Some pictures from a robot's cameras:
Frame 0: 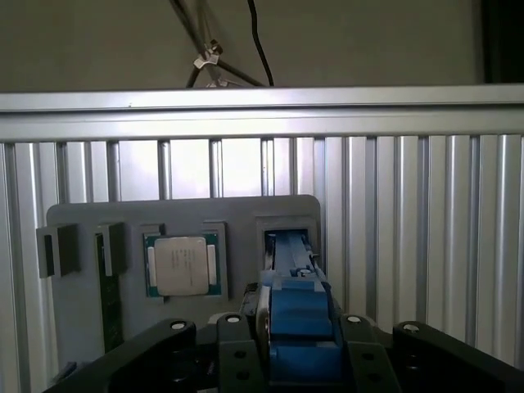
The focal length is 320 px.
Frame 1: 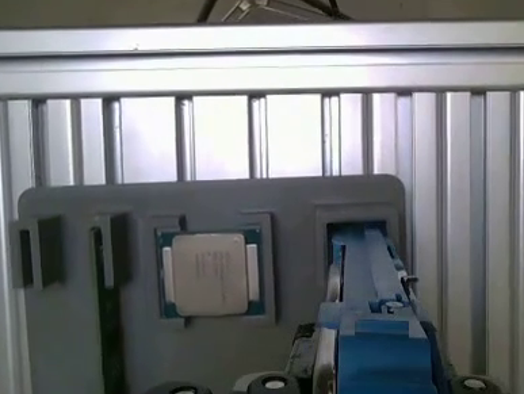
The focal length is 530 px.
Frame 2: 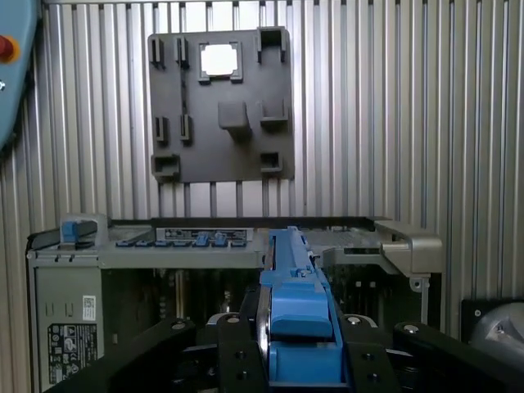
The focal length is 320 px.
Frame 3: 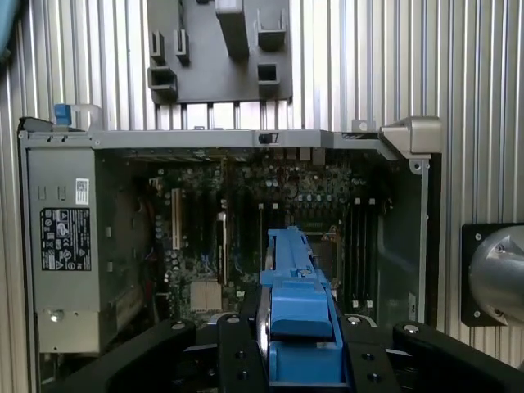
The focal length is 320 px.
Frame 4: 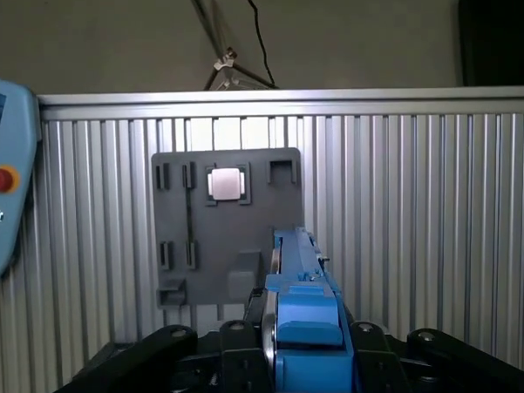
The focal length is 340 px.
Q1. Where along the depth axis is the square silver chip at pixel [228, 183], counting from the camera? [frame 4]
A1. approximately 46.2 centimeters

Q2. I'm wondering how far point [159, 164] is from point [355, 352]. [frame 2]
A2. approximately 41.1 centimeters

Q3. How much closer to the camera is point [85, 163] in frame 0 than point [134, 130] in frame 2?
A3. 23.1 centimeters

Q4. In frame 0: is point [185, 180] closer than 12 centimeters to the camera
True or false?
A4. false

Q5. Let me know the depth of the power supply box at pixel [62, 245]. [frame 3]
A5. approximately 31.9 centimeters

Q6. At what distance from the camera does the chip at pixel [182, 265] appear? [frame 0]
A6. approximately 22.8 centimeters

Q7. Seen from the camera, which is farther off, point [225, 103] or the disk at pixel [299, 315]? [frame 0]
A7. point [225, 103]

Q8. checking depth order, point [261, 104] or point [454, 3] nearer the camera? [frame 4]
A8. point [261, 104]

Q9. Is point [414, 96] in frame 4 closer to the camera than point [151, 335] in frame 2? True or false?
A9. false

